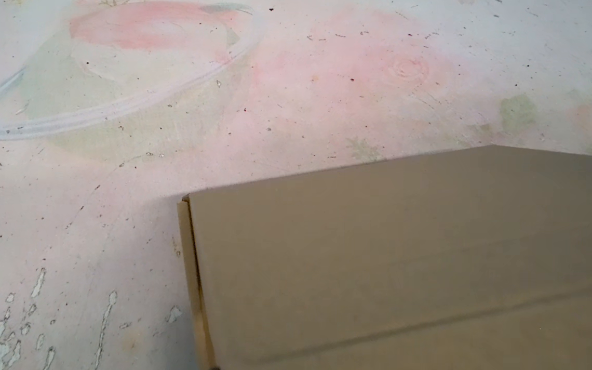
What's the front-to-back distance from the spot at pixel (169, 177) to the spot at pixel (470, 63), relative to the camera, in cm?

13.1 centimeters

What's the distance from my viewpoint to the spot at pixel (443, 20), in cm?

40.3 centimeters

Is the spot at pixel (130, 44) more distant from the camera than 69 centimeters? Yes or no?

no

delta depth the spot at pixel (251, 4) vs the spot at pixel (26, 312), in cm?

19.5 centimeters

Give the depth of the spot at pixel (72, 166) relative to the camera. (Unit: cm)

22.6 centimeters

